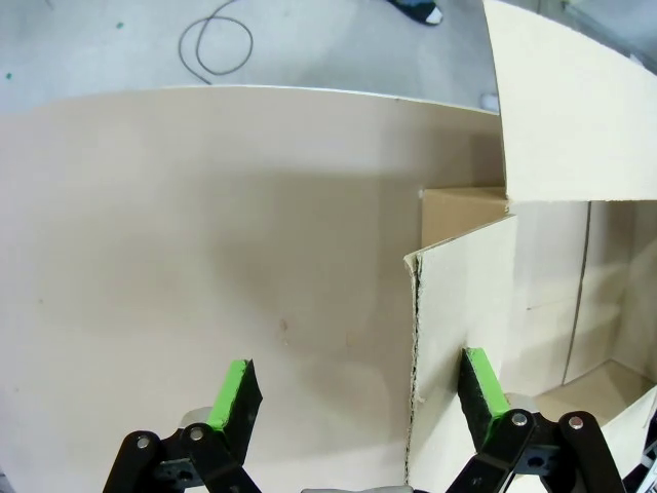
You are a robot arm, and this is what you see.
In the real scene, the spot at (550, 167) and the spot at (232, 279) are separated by 22.3 centimetres, point to point.
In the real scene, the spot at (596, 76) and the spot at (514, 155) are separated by 11.0 centimetres, point to point.
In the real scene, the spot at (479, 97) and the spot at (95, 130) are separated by 135.7 centimetres, point to point.
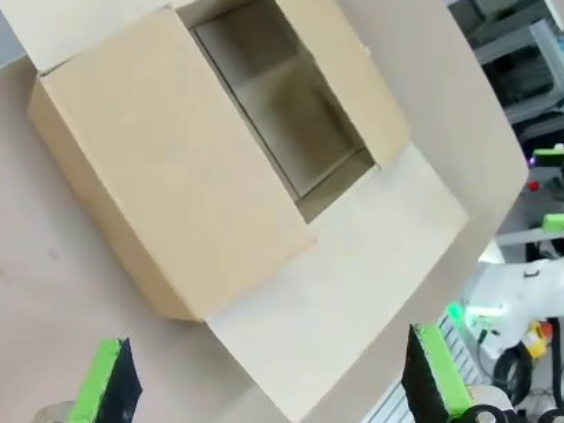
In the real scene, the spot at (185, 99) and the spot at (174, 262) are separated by 13.3 centimetres, point to point.
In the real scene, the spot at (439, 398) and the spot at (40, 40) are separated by 40.4 centimetres, point to point.
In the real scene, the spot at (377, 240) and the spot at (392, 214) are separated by 4.0 centimetres, point to point.
